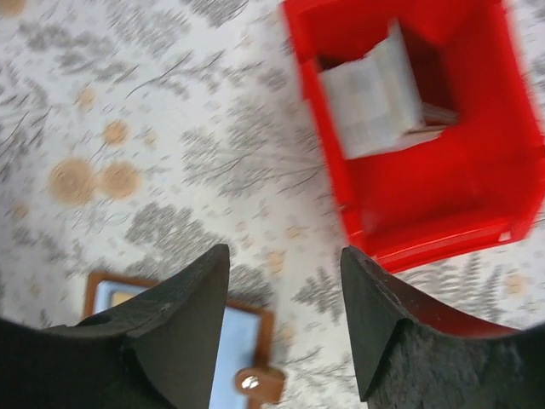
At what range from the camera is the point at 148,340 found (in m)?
0.067

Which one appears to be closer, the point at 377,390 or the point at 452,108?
the point at 377,390

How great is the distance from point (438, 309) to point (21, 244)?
0.338 meters

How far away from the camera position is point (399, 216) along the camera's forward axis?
0.278 metres

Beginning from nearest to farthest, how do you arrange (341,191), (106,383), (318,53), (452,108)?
(106,383), (341,191), (318,53), (452,108)

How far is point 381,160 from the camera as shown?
0.279 metres

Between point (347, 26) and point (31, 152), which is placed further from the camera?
point (31, 152)

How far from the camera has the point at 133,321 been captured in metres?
0.074

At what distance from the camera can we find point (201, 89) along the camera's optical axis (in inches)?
11.61

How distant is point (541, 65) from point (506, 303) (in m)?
0.182

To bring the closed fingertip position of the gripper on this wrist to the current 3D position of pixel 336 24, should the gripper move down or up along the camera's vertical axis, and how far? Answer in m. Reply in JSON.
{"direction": "up", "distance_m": 0.126}

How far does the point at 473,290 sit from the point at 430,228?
0.226 feet

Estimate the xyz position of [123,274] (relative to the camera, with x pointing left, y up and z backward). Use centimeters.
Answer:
(12.1, -5.7, -30.4)

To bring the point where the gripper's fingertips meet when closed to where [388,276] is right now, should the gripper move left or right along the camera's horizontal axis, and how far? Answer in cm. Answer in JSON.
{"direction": "right", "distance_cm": 3.0}

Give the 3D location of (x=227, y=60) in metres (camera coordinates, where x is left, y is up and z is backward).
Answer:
(0.035, 0.113, -0.292)

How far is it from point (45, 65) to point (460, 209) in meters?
0.351

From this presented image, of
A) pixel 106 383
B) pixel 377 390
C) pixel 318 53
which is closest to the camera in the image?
pixel 106 383

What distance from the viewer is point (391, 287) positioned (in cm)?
9.8

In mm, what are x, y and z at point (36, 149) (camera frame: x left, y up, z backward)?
(195, 45, -310)

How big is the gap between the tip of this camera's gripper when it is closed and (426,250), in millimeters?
133

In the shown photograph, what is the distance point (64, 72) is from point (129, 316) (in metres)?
0.299

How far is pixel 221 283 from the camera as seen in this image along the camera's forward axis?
134mm

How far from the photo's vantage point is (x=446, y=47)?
0.849 ft

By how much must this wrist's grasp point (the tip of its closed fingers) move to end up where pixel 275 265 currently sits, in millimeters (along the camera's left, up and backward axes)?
(2, -28, -141)

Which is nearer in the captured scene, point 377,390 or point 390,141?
point 377,390

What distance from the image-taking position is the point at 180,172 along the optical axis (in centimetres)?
29.7

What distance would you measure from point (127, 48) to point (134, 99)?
0.137 ft
